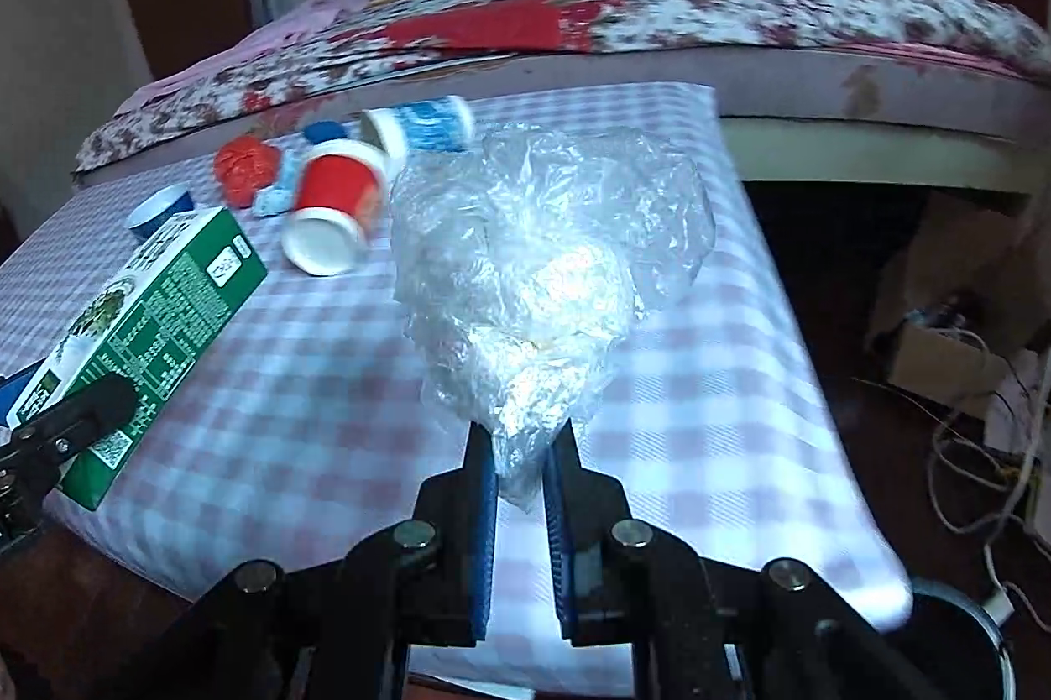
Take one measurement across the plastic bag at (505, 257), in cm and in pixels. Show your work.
Physical span ≈ 6.6 cm
Edges: (401, 181), (619, 342)
Span in pixels = sqrt((619 - 401)^2 + (342 - 181)^2) = 271 px
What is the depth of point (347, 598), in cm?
6.1
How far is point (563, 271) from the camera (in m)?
0.11
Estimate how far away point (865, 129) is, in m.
0.56
